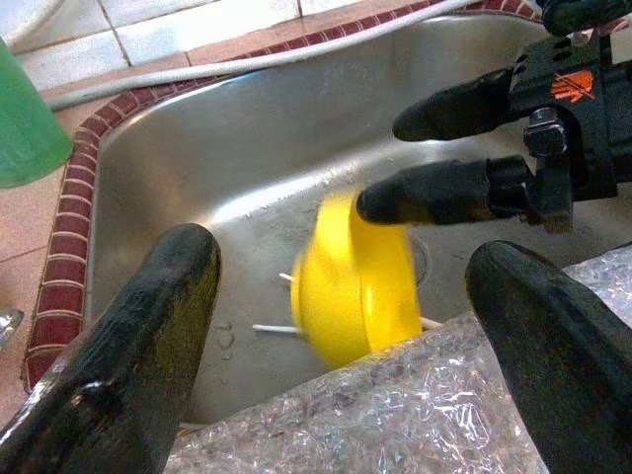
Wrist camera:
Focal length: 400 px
Which is nearer in depth, the point at [250, 181] or the point at [278, 432]? Reply in plain English.
Depth-wise, of the point at [250, 181] and the point at [278, 432], the nearer is the point at [278, 432].

Which is nearer in depth, the point at [337, 272] or the point at [159, 351]? Reply in plain English.
Depth-wise, of the point at [337, 272] and the point at [159, 351], the nearer is the point at [159, 351].

Which is nearer in depth, the point at [505, 402] or the point at [180, 32]? Reply in plain English.
Depth-wise, of the point at [505, 402] and the point at [180, 32], the nearer is the point at [505, 402].

